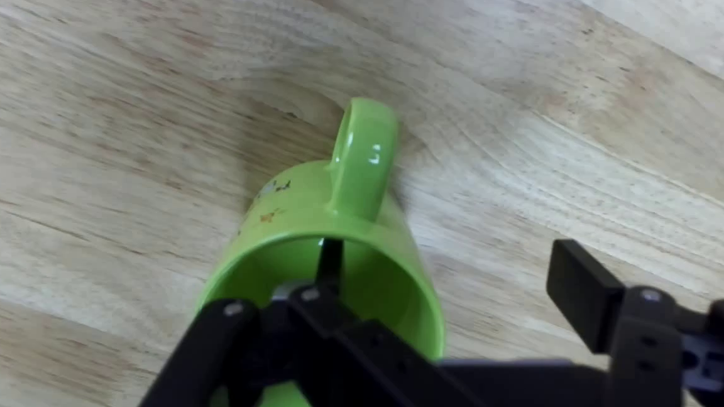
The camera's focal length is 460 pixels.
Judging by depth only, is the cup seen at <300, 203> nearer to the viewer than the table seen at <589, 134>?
Yes.
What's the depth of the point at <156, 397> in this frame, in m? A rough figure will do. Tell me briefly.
From where the picture was taken, the point at <156, 397> is about 0.08 metres away.
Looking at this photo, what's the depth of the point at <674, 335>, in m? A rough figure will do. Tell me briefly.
The z-distance from the camera to the point at <674, 335> is 0.10 metres.
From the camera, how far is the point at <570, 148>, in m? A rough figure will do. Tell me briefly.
The point at <570, 148> has a depth from the camera of 0.23 metres.
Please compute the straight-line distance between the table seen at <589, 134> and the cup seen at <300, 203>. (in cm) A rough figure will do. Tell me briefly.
From the table seen at <589, 134> to the cup seen at <300, 203> it is 16 centimetres.
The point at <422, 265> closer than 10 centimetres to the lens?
No.
